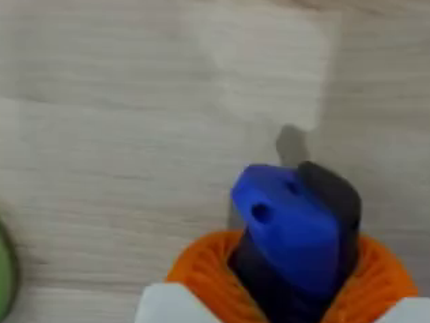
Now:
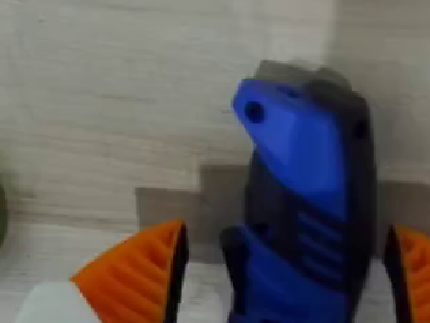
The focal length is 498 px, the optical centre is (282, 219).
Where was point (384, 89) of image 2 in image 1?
[341, 164]
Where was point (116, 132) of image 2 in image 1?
[122, 206]
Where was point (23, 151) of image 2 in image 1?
[41, 225]
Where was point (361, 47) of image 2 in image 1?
[321, 132]
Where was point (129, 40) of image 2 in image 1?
[137, 131]
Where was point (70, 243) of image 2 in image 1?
[76, 305]
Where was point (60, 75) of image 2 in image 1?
[78, 160]
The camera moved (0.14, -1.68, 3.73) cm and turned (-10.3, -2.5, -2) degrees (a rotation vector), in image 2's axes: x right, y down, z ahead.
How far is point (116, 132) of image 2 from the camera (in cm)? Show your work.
Match in image 1: (122, 206)
Lens distortion: small
Corrected for the turn = (122, 206) rotated by (10.3, 2.5, 2) degrees = (145, 110)
Disparity in x = 145 - 116 = 29 px
Pixels from centre = 145 - 282 = -137 px
Depth = (focal length * move right - pixels from centre * move ahead) / disparity = (498 * 0.14 - (-137) * 3.73) / 29 = (69.72 - (-511.01)) / 29 = 580.73 / 29 = 20.0 cm
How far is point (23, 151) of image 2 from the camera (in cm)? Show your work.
Match in image 1: (41, 225)
Lens distortion: small
Corrected for the turn = (41, 225) rotated by (10.3, 2.5, 2) degrees = (65, 127)
Disparity in x = 65 - 23 = 42 px
Pixels from centre = 65 - 282 = -217 px
Depth = (focal length * move right - pixels from centre * move ahead) / disparity = (498 * 0.14 - (-217) * 3.73) / 42 = (69.72 - (-809.41)) / 42 = 879.13 / 42 = 20.9 cm
